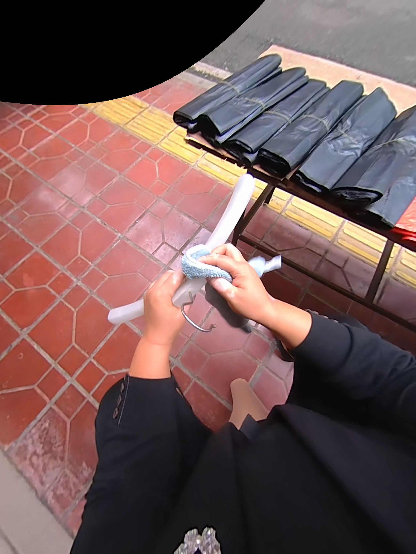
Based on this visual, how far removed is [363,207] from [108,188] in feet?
4.109

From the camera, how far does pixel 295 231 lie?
1011 millimetres

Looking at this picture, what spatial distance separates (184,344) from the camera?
81.9 centimetres

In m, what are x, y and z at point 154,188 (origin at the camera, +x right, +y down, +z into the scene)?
(-0.316, -0.529, 1.117)

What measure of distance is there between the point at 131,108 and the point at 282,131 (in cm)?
151.0

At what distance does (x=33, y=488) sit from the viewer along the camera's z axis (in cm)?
65.0

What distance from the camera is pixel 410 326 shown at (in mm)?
671

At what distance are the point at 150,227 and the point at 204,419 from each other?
0.926 meters

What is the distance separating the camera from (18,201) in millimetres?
1121

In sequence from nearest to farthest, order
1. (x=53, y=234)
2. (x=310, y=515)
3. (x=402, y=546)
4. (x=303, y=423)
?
1. (x=402, y=546)
2. (x=310, y=515)
3. (x=303, y=423)
4. (x=53, y=234)

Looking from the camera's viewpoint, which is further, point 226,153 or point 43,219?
point 43,219

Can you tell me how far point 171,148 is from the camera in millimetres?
1227

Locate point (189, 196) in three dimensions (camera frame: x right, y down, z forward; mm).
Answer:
(-109, -476, 1101)

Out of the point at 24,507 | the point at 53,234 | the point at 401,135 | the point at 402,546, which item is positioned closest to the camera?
the point at 402,546

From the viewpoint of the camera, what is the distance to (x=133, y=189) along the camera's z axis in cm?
112.3

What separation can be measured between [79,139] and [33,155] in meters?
0.308

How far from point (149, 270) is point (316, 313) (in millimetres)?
784

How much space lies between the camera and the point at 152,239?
3.279 feet

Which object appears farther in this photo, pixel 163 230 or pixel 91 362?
pixel 163 230

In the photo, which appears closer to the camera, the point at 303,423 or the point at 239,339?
the point at 303,423

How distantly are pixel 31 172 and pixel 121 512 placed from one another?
1702mm

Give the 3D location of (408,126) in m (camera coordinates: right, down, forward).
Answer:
(0.420, -0.315, 0.393)

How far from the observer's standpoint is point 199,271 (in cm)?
27.2
